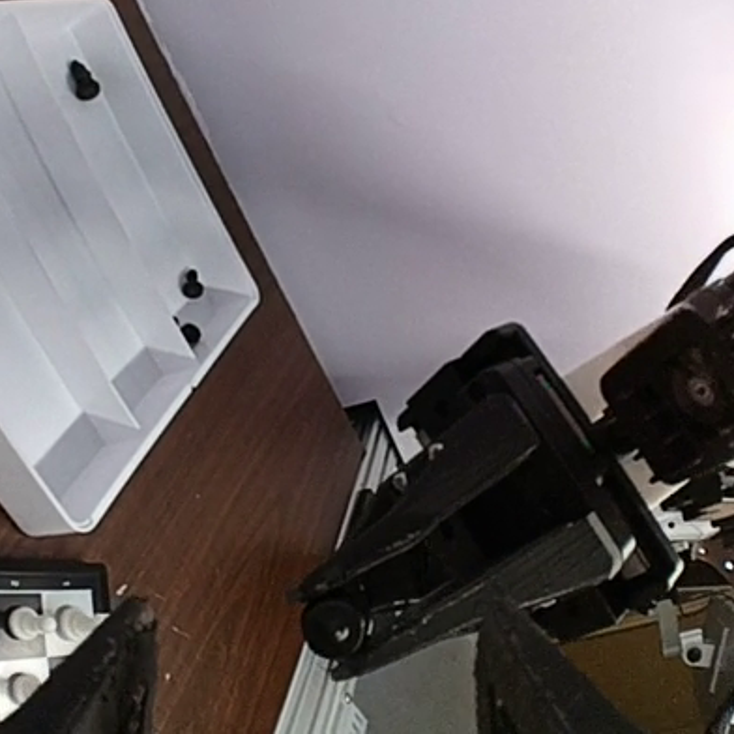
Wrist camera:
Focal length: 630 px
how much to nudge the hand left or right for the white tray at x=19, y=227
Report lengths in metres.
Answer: Approximately 0.175m to the left.
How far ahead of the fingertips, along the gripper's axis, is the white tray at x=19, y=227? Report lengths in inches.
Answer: It's 10.4in.
